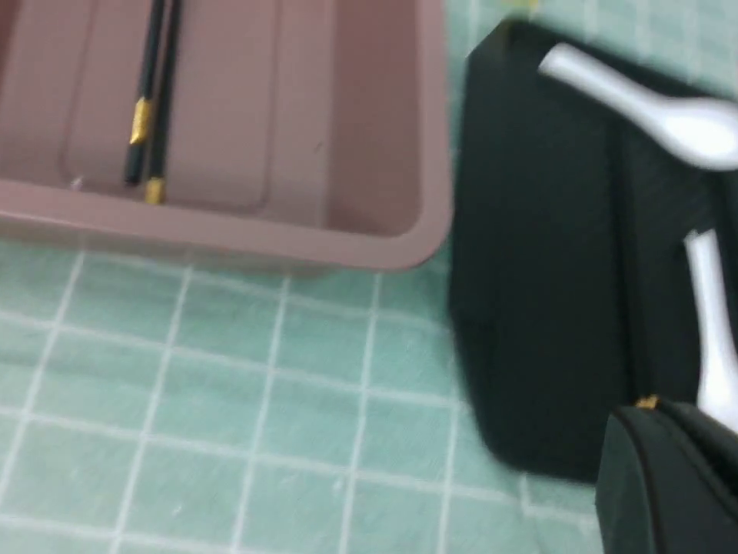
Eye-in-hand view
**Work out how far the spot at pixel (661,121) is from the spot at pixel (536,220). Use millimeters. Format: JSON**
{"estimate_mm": 142}

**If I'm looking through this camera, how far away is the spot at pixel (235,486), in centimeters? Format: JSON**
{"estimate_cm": 30.8}

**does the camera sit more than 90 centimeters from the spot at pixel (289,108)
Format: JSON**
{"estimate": false}

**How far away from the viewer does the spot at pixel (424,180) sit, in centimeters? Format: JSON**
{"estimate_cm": 29.8}

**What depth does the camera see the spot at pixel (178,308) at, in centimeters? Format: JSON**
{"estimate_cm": 33.5}

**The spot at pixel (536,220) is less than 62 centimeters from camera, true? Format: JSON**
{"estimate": true}

